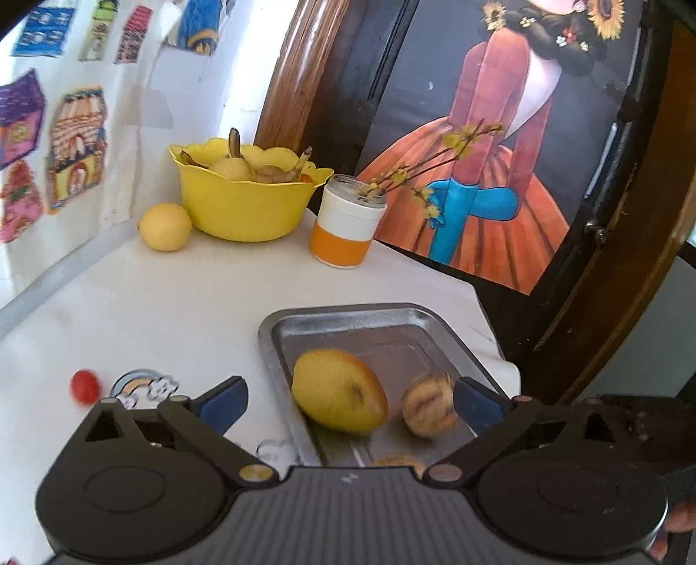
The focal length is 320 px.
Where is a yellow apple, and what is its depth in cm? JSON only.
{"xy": [339, 391], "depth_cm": 19.6}
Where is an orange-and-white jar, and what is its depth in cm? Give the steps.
Position in the image: (346, 221)
Edges: (318, 211), (372, 235)
Size in the image = √((372 − 318)² + (235 − 211)²) = 59 px
True size ≈ 7.4 cm
Distance from the camera = focal length × true size / size in the image = 320 × 7.4 / 59 = 40.1 cm
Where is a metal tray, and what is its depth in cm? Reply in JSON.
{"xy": [348, 319], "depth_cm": 31.5}
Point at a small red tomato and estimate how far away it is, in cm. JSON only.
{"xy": [85, 385], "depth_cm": 14.9}
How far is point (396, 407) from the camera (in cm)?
25.1
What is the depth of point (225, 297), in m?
0.296
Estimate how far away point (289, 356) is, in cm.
26.1
